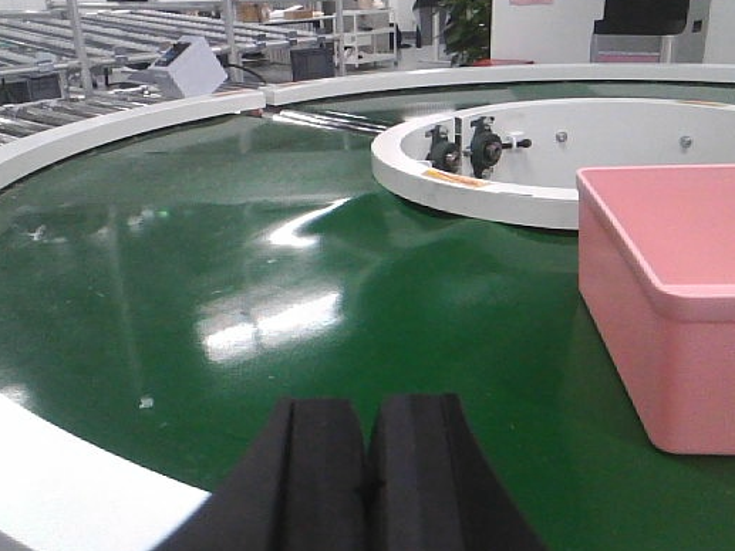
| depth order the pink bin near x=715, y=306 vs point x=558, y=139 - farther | Point x=558, y=139 |
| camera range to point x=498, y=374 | 458 mm |
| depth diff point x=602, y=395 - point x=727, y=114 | -623 mm |
